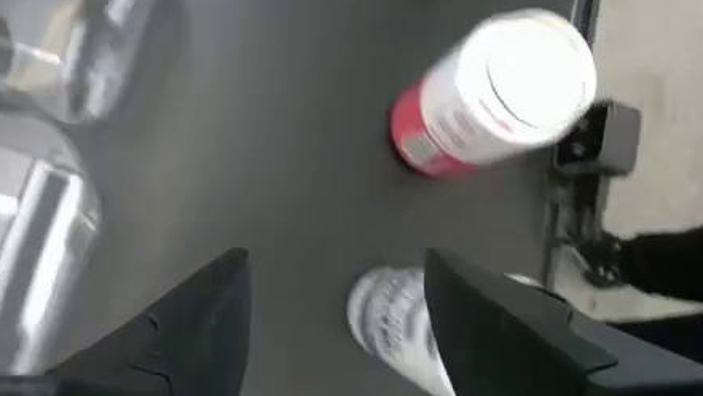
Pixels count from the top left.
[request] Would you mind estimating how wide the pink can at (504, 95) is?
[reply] 0.065m
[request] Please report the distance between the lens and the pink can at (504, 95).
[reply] 0.241m
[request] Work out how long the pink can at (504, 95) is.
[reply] 0.118m
